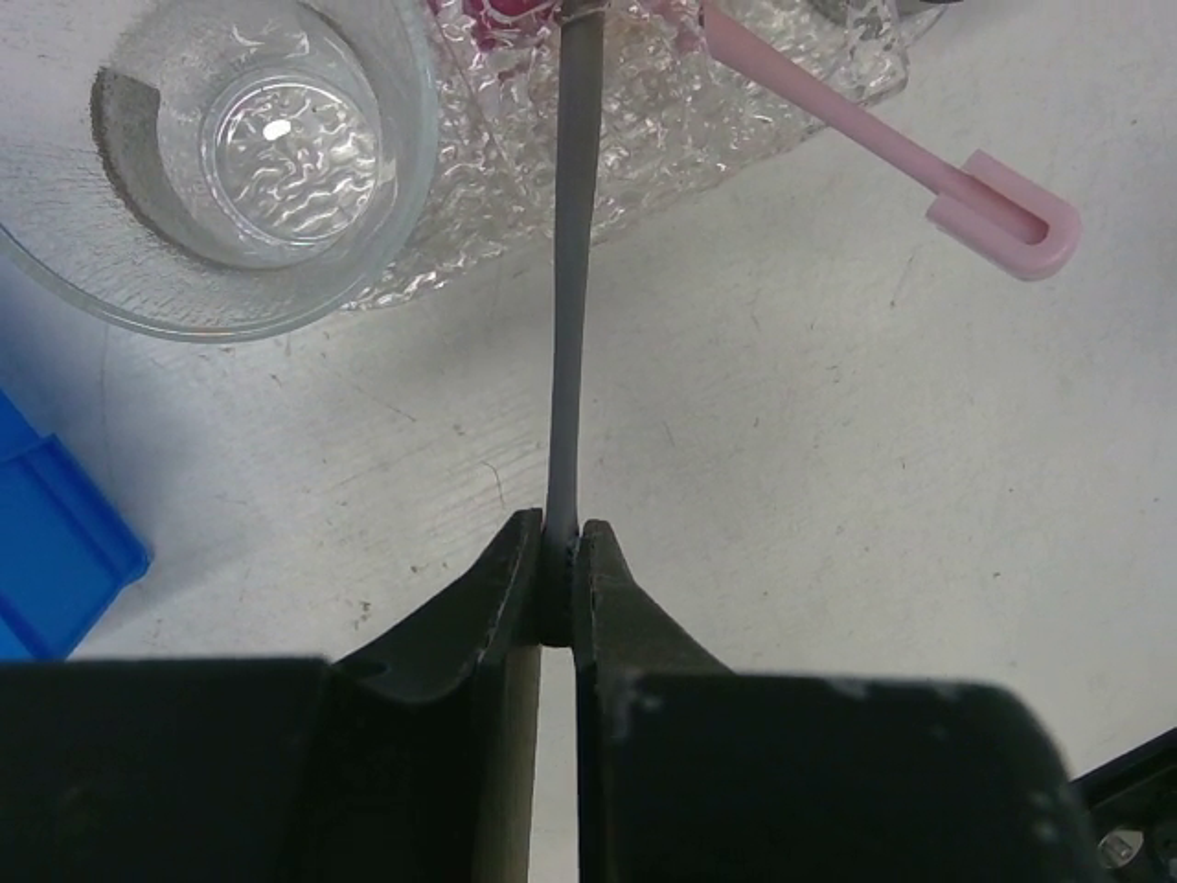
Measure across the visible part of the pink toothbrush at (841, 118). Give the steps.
Real span ≈ 9.7 cm
Edge pixels: (705, 36), (1068, 256)
Apparent span = √((1068 - 705)² + (256 - 36)²) = 424 px
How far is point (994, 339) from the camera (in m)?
0.297
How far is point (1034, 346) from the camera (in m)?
0.302
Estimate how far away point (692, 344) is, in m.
0.272
